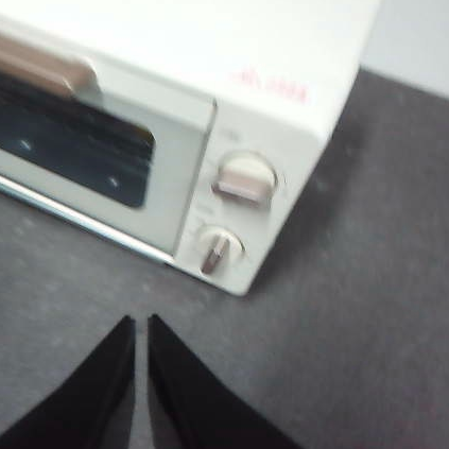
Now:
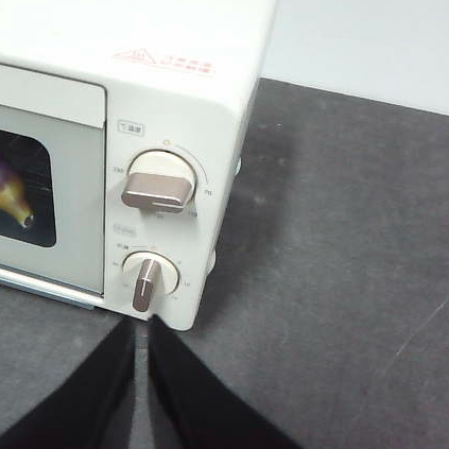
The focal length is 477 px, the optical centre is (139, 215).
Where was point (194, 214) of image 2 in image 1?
[268, 209]
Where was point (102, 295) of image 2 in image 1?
[173, 255]
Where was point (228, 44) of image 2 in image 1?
[324, 68]
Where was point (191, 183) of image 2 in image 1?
[272, 187]
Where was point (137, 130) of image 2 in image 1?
[235, 137]
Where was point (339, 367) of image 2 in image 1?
[365, 345]
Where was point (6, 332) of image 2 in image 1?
[90, 271]
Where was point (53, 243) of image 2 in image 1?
[140, 206]
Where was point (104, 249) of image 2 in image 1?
[184, 220]
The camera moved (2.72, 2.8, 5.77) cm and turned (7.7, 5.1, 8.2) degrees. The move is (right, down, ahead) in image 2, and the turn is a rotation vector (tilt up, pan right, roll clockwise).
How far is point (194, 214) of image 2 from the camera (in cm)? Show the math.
Match in image 1: (268, 209)
Lens distortion: small
With the camera's turn undone = (268, 209) rotated by (-7.7, -5.1, -8.2) degrees = (226, 258)
Shift in y = 258 - 214 = 44 px
Pixels from centre = 258 - 215 = 43 px
Depth = (focal length · move down - pixels from centre · move ahead) / shift = (477 · 2.8 - 43 · 5.77) / 44 = (1335.6 - 248.11) / 44 = 1087.49 / 44 = 24.7 cm
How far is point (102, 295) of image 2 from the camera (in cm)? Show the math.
Match in image 1: (173, 255)
Lens distortion: small
With the camera's turn undone = (173, 255) rotated by (-7.7, -5.1, -8.2) degrees = (141, 318)
Shift in x = 141 - 102 = 39 px
Pixels from centre = 141 - 139 = 2 px
Depth = (focal length · move right - pixels from centre · move ahead) / shift = (477 · 2.72 - 2 · 5.77) / 39 = (1297.44 - 11.54) / 39 = 1285.9 / 39 = 33.0 cm
